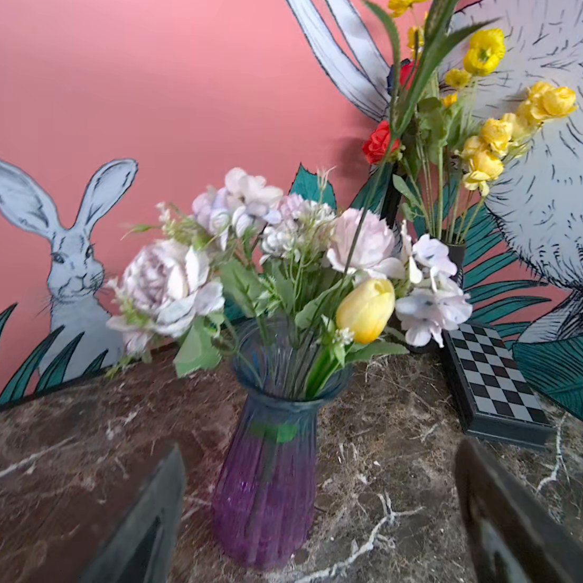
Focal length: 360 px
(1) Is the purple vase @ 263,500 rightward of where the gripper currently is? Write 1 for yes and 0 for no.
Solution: 0
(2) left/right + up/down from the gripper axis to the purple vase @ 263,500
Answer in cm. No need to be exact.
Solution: left: 5 cm, down: 23 cm
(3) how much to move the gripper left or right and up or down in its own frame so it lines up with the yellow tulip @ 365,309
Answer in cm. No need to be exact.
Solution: right: 3 cm, down: 4 cm
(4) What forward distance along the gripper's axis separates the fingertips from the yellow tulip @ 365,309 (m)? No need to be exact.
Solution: 0.13 m
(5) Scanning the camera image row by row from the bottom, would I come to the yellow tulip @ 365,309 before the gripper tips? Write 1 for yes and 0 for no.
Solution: 0
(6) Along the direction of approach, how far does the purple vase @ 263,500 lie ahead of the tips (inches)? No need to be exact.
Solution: 5 in
